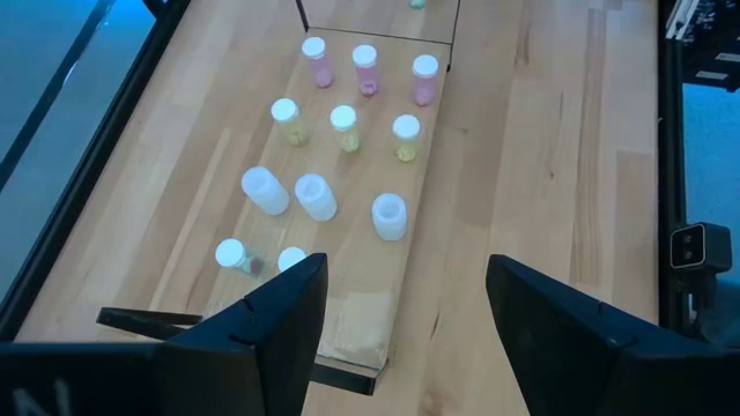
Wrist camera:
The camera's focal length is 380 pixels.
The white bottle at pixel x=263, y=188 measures 3.3 cm across.
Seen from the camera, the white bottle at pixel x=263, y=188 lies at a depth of 37.2 cm.
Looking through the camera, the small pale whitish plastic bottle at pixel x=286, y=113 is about 39.7 cm away.
